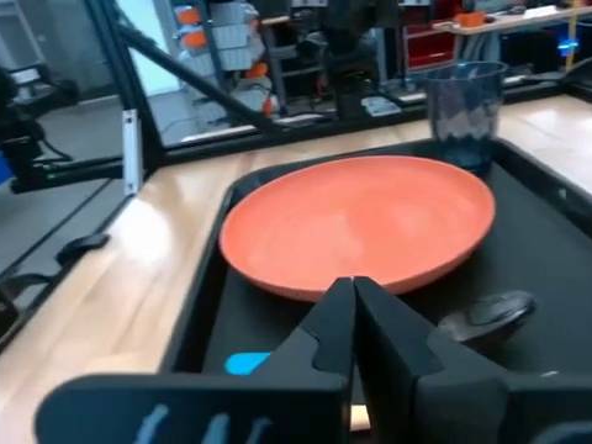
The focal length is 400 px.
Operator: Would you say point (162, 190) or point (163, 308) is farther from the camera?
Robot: Point (162, 190).
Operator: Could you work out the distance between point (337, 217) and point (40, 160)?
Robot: 23.7in.
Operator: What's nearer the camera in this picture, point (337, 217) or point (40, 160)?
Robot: Point (337, 217).
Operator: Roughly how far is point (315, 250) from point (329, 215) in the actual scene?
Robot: 2.5in.
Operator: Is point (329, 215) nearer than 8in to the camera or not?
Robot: No.
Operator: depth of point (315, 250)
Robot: 14.6in.
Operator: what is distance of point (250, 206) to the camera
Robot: 15.9in.
